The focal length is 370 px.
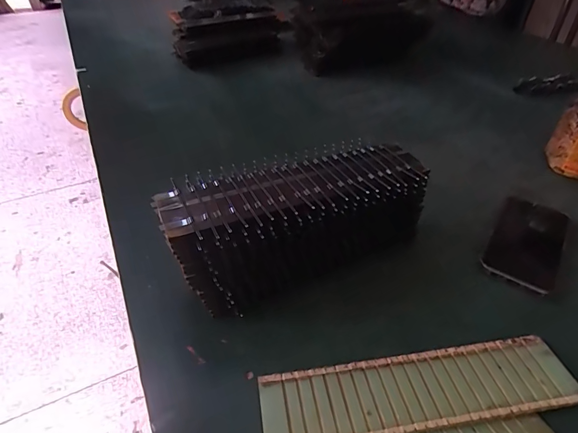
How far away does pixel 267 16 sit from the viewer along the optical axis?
1019 mm

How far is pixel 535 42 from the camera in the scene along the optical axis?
5.224ft

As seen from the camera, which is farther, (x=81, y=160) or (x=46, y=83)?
(x=46, y=83)

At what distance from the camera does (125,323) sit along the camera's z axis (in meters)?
1.193

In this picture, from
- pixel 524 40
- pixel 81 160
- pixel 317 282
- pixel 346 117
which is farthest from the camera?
pixel 81 160

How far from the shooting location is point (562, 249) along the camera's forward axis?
453mm

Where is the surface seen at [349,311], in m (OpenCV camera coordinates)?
(0.061, 0.096, 0.379)

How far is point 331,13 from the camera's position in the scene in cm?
88.5

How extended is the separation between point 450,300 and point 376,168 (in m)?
0.155

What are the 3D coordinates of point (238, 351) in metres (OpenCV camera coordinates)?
(-0.049, 0.128, 0.357)

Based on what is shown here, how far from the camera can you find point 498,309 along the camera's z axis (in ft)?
1.252

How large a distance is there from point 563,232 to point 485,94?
0.432 m

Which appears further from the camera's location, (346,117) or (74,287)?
(74,287)

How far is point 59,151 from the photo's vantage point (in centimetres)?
179.0

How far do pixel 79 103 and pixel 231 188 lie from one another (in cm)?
74.1

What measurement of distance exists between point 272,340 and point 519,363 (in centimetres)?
22.6

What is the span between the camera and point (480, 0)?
1271 millimetres

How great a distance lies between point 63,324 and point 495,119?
51.44 inches

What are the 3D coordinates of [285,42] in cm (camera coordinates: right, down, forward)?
(-1.0, -49.1, 105.5)

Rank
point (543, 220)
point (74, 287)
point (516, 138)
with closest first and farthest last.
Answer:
point (543, 220), point (516, 138), point (74, 287)

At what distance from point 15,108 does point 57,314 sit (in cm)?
149.0

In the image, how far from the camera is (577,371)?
0.340 m
